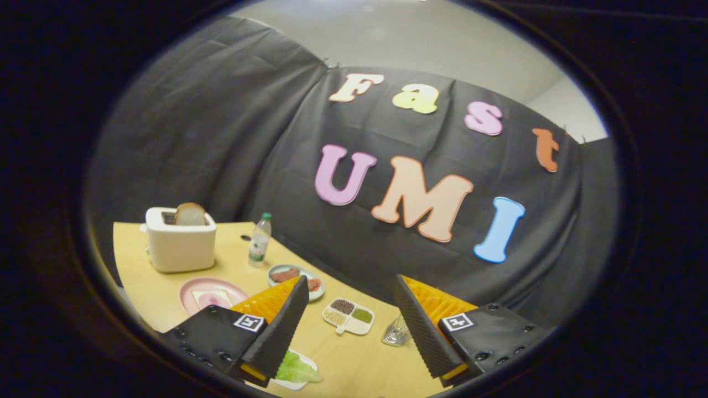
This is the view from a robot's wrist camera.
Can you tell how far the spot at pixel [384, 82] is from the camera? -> 75.2 cm, roughly.
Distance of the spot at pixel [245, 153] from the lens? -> Around 80.3 cm.
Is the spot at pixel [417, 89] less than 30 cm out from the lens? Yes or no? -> no
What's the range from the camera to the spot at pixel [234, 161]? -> Maybe 76.8 cm.
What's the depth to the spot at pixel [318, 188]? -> The camera is 84.9 cm from the spot at pixel [318, 188].
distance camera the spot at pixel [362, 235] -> I'd say 77.7 cm.
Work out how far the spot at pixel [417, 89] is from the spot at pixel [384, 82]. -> I'd say 19.1 cm.
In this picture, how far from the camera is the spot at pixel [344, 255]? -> Its depth is about 80.1 cm.
